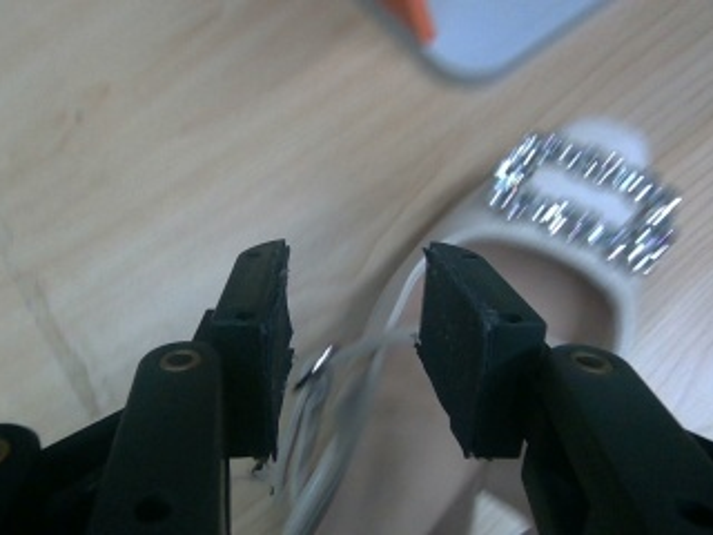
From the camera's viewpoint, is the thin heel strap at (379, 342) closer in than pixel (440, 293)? no
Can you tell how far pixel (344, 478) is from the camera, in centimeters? 17.8 cm
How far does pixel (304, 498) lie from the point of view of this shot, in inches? 6.9 in
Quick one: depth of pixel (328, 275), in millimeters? 201 mm
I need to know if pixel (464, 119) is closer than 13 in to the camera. yes
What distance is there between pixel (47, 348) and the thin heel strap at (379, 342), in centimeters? 14.2 cm
